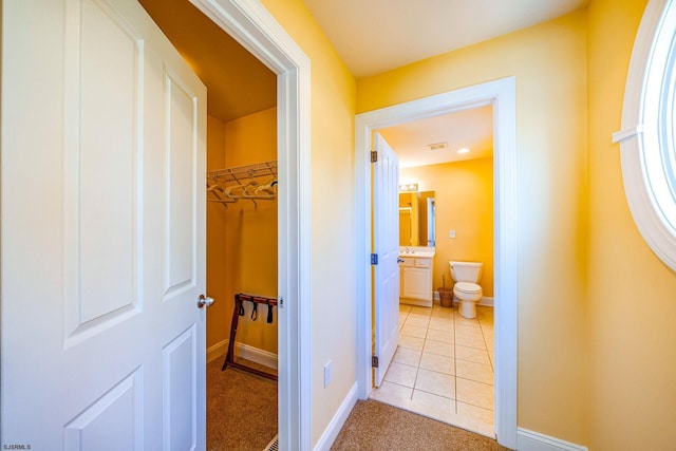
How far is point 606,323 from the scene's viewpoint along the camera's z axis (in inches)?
41.7

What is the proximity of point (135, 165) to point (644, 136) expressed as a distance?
1.79 meters

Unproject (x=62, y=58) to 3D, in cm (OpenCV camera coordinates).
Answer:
(-65, -39, 54)

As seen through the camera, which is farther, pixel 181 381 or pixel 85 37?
pixel 181 381

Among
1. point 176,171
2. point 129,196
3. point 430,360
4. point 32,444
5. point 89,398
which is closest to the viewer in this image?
point 32,444

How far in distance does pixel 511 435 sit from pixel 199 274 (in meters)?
1.95

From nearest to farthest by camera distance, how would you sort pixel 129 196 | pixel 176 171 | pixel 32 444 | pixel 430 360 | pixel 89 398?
1. pixel 32 444
2. pixel 89 398
3. pixel 129 196
4. pixel 176 171
5. pixel 430 360

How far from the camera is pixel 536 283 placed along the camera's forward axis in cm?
129

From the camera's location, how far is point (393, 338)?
89.6 inches

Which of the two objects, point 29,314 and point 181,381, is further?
point 181,381

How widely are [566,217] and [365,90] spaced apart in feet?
4.98

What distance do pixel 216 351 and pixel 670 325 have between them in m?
2.85

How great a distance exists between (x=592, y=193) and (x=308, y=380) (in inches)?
67.6

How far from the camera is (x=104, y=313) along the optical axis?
0.65 meters

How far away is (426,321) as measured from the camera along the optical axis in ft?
10.3

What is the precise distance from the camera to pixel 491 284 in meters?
3.66

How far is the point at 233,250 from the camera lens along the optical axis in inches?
90.4

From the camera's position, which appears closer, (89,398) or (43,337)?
(43,337)

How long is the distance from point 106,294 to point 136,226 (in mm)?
221

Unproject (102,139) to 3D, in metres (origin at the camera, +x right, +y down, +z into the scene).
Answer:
(-0.66, -0.24, 0.65)

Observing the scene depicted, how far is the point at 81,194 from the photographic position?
1.94ft

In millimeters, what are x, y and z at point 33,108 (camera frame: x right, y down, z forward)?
(-643, -247, 484)

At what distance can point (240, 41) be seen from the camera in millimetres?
903
